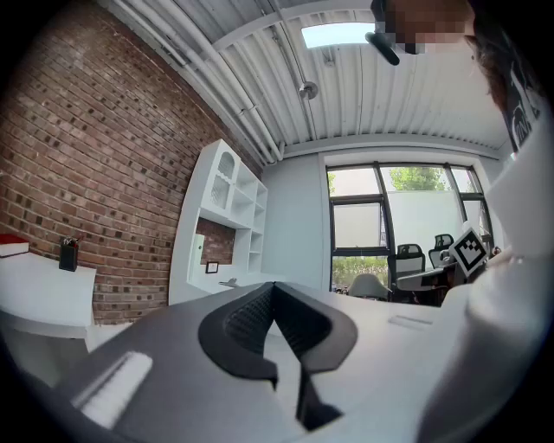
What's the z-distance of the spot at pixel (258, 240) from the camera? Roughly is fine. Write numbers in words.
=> Six feet
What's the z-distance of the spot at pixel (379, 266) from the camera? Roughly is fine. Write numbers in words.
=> Five feet
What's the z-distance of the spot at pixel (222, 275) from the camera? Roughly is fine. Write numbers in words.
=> Four feet
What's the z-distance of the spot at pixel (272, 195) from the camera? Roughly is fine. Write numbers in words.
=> Seven feet
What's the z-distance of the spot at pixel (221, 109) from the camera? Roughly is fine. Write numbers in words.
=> Four feet
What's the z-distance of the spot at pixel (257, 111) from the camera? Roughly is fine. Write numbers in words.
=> Five feet
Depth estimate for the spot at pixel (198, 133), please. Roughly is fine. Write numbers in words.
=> Four feet
